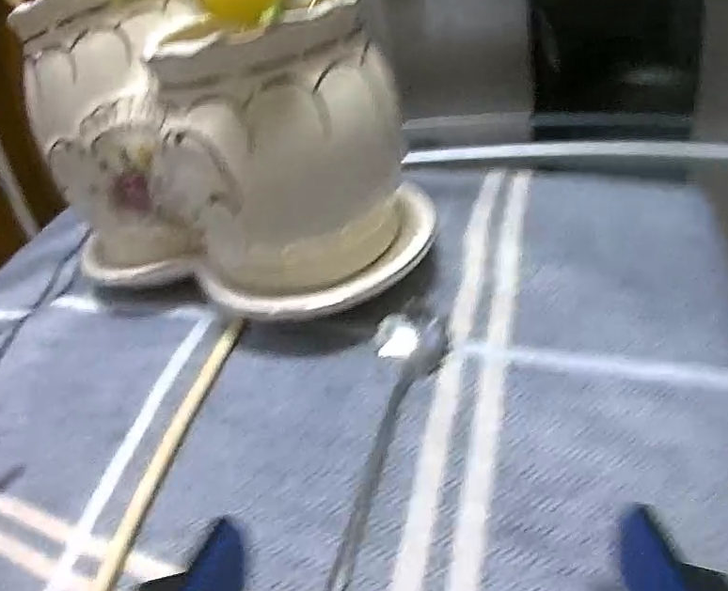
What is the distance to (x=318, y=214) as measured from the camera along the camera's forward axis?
0.635ft

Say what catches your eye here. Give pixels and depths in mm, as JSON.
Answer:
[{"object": "oven", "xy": [611, 32], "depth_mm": 521}, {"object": "cream floral ceramic utensil holder", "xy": [245, 126], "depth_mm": 171}, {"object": "silver spoon", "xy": [358, 501], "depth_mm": 162}, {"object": "single wooden chopstick", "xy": [161, 463], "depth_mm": 188}]

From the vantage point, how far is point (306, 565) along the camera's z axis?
14.8 centimetres

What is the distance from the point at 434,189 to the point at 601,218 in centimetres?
8.6

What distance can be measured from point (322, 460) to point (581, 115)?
53.9 centimetres

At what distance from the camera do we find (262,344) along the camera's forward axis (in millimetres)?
229

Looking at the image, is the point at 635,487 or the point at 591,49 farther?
the point at 591,49

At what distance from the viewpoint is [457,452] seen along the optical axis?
0.170 meters

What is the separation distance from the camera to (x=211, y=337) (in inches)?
9.39

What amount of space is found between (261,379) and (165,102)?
0.105 meters

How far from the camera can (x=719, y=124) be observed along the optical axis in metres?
0.558

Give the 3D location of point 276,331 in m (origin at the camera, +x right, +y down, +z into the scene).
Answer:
(-0.035, 0.014, 0.233)

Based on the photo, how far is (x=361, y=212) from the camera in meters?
0.204

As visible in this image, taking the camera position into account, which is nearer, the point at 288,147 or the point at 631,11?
the point at 288,147

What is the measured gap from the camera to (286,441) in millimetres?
187

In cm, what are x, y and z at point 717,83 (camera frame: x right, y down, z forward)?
(37.9, -25.2, 52.8)

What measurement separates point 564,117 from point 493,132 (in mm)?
81

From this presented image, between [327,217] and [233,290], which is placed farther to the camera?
[233,290]
